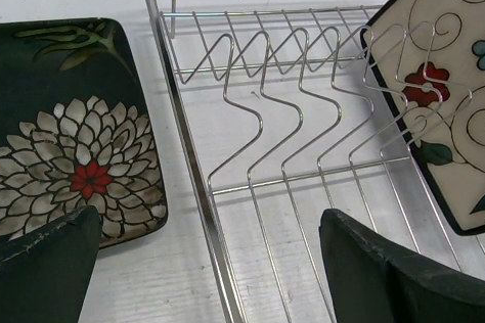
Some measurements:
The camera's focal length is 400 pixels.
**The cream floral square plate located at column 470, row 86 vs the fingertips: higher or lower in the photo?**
Higher

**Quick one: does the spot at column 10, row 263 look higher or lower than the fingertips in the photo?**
Lower

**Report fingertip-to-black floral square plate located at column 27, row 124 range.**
Approximately 21.6 cm

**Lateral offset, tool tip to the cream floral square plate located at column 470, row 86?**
Right by 19.6 cm

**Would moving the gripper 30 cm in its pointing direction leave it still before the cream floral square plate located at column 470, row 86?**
No

